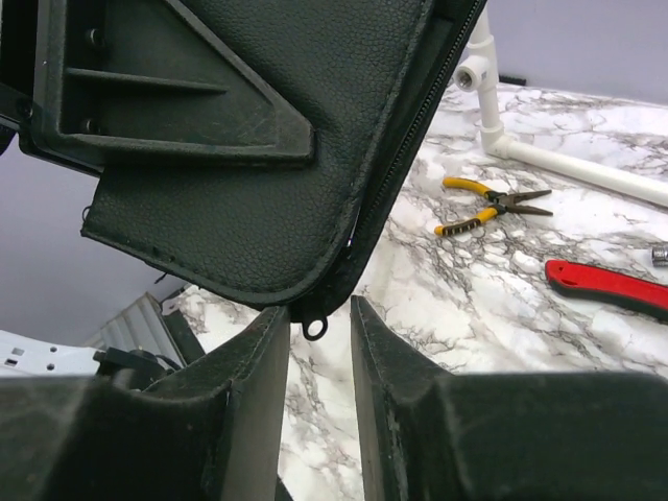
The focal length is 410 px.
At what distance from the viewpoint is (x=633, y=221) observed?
47.4 centimetres

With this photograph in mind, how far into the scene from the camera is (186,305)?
2.131 feet

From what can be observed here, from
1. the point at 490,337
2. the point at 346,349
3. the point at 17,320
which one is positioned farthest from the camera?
the point at 17,320

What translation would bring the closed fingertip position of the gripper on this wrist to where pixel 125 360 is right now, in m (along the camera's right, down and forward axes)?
(-0.204, 0.087, 0.255)

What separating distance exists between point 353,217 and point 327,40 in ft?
0.194

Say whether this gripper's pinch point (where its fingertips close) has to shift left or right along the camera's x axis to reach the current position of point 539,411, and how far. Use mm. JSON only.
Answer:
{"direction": "right", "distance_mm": 22}

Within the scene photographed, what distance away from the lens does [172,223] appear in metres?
0.140

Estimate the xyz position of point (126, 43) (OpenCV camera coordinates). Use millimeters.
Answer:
(-72, -72, 140)

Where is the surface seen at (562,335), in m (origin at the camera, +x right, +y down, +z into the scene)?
(0.230, 0.085, 0.415)

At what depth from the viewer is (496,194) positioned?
0.562m

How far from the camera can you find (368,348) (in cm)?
9.4

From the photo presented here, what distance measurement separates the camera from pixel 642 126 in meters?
0.573

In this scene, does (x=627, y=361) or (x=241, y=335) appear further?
(x=627, y=361)

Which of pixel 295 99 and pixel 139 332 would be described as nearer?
pixel 295 99

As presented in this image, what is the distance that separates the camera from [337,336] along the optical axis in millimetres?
511

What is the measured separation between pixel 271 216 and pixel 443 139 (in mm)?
641

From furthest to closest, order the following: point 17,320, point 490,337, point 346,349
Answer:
point 17,320
point 346,349
point 490,337

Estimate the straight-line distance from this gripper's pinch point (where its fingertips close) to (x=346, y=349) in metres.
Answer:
0.358

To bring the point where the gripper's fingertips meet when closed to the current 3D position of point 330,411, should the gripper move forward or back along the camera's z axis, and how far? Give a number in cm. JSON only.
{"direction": "forward", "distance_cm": 29.8}

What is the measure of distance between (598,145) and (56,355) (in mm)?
713

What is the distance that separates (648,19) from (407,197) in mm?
395

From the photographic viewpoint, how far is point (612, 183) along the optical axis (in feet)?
1.656

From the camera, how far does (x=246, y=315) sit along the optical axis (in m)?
0.589

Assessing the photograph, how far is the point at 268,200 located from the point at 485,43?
49.5 centimetres

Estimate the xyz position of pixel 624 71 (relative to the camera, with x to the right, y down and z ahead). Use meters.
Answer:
(0.432, -0.272, 0.607)

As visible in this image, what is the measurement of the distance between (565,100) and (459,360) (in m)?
0.503
